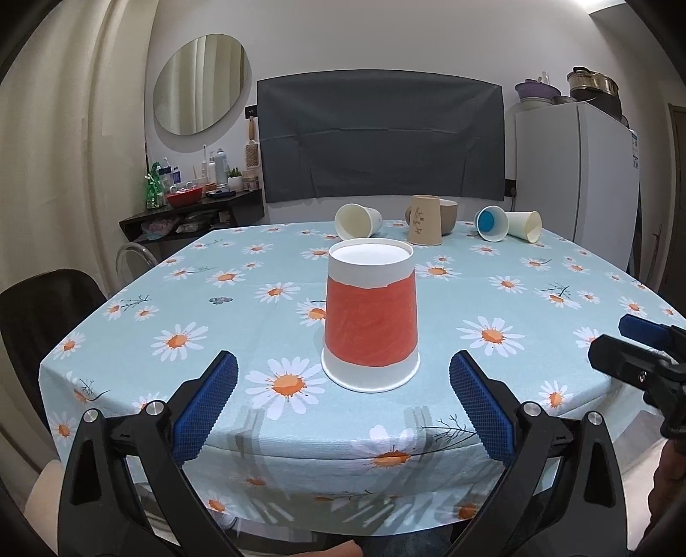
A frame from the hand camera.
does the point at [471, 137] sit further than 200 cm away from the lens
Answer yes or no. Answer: no
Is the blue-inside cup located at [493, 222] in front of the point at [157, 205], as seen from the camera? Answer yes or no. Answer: yes
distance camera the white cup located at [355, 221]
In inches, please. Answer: 18.6
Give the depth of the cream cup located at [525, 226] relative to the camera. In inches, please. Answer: 18.4
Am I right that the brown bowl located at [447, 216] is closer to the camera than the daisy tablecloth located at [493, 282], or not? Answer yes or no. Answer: no
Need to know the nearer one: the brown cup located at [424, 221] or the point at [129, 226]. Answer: brown cup located at [424, 221]
